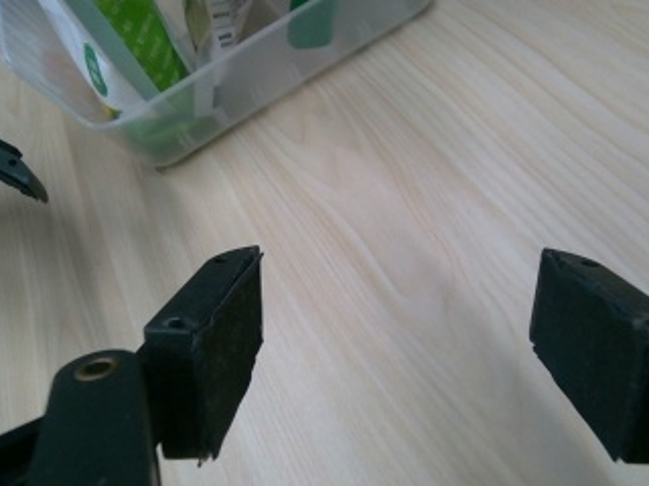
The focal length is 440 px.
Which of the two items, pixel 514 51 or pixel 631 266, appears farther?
pixel 514 51

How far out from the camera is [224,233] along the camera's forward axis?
0.246 m

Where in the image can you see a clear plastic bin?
[260,75]

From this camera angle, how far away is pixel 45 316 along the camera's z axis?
0.851 feet

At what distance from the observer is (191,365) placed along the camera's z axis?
0.068 metres

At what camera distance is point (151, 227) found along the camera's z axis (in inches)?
10.45

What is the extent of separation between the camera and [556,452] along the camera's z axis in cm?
15.1

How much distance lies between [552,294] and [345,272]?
12.7 cm

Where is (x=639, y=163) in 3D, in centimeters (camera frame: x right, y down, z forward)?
(14.2, -3.6, 18.8)

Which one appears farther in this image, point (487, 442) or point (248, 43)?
point (248, 43)

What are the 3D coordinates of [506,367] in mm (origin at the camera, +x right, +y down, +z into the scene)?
(72, 49, 169)

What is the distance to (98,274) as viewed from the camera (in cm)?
26.2

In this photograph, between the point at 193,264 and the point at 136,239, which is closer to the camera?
the point at 193,264

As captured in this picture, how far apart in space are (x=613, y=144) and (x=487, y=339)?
11.1 centimetres

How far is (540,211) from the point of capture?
19.3 centimetres

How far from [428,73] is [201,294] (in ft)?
0.719

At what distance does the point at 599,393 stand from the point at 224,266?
0.074 metres

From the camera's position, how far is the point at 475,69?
9.53 inches
